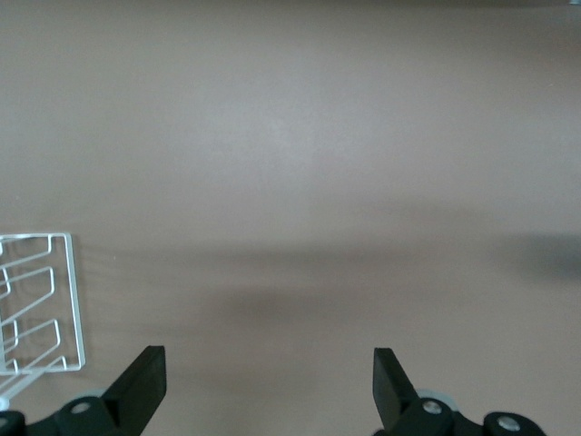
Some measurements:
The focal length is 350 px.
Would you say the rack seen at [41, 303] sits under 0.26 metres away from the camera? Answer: Nope.
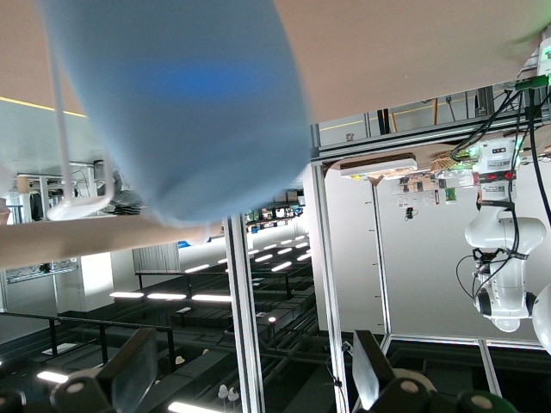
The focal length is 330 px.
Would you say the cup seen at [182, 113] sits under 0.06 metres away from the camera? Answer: Nope.
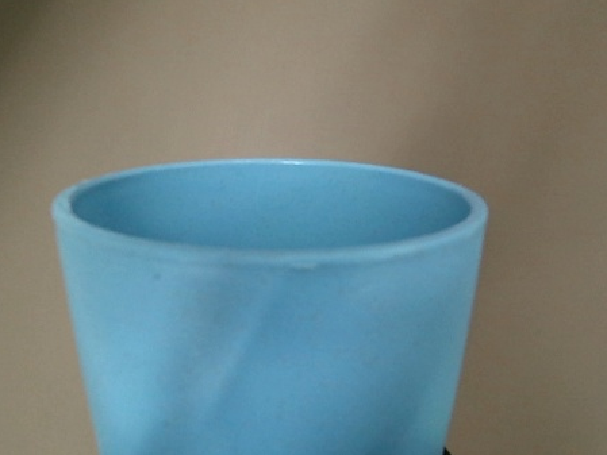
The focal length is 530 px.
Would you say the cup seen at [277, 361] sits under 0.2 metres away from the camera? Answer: Yep.
